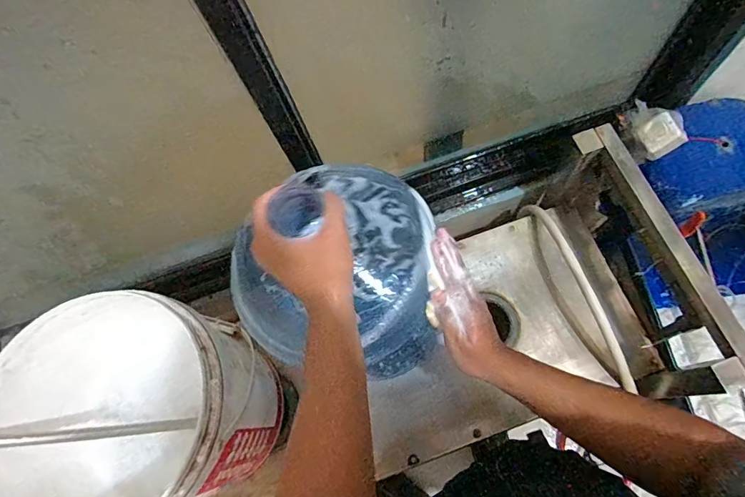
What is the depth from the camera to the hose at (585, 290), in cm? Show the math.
Opposite edges: (524, 206), (637, 393)
Actual size parallel to the image plane ≈ 40.7 cm
Apparent size = √((637 − 524)² + (393 − 206)²) = 218 px
Focal length ≈ 430 px
Distance = focal length × actual size / apparent size = 430 × 40.7 / 218 = 80.3 cm
